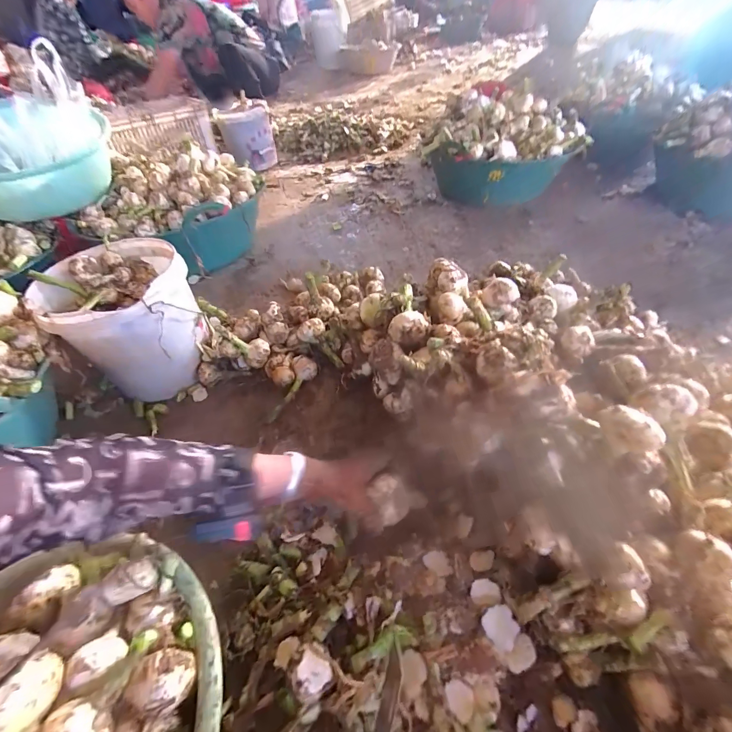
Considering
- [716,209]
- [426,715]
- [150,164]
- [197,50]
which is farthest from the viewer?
[197,50]

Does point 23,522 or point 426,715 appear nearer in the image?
point 23,522

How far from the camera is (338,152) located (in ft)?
5.727

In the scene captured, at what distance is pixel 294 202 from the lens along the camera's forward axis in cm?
138.2

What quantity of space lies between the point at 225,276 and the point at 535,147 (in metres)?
0.998

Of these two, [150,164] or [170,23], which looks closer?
[150,164]

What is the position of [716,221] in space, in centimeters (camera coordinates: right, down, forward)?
(101.2, -41.7, 102.9)

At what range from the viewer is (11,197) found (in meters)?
0.778

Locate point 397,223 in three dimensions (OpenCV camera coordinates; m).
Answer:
(0.106, -0.482, 1.206)

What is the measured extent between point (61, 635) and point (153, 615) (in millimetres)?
76

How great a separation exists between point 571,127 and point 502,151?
28.2 centimetres

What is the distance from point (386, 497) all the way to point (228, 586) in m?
0.248

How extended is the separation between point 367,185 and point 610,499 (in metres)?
1.417

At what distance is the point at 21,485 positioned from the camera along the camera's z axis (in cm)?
23.1

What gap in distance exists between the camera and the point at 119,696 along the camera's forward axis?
30.3 centimetres

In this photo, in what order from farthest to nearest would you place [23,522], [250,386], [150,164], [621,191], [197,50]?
[197,50], [621,191], [150,164], [250,386], [23,522]

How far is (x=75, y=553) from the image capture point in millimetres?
416

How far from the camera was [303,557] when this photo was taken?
48.2 centimetres

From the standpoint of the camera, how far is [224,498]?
37.0 cm

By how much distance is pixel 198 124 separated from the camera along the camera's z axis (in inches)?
55.51

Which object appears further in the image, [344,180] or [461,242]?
[344,180]

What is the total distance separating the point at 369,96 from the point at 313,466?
2.616 m

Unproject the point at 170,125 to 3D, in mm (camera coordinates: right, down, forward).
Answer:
(-763, -940, 1394)
